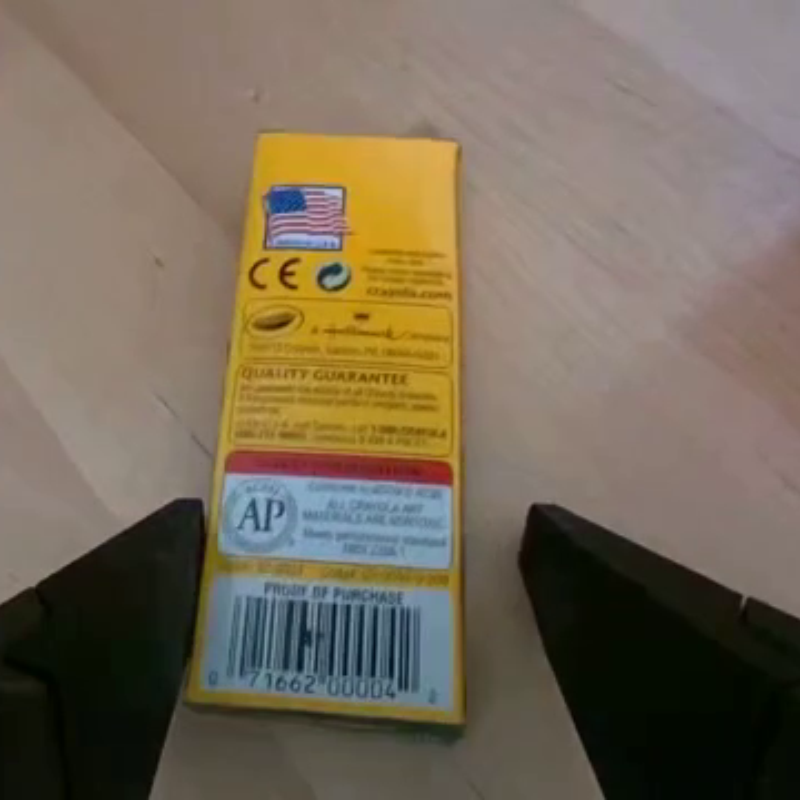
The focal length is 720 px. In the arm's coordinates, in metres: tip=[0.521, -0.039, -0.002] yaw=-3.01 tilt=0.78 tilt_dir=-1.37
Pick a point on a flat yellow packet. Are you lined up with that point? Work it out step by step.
Flat yellow packet: at (343, 401)
Going straight down, the gripper lands at: (361, 532)
Error right in the image ≈ -0.002 m
Error up in the image ≈ 0.020 m
Image right, in the arm's axes = (cos(yaw), sin(yaw)) = (cos(-3.01), sin(-3.01)) = (-0.991, -0.131)
Image up, in the arm's axes = (-sin(yaw), cos(yaw)) = (0.131, -0.991)
Move = error right × image right + error up × image up = -0.002 × (-0.991, -0.131) + 0.020 × (0.131, -0.991) = (0.005, -0.020) m
New position = tip + move = (0.521, -0.039) + (0.005, -0.020) = (0.526, -0.059) m
Distance to move = √(0.005² + (-0.020)²) = 0.021 m
Lined up (within 0.02 m)? 0.021 ≥ 0.02, so no
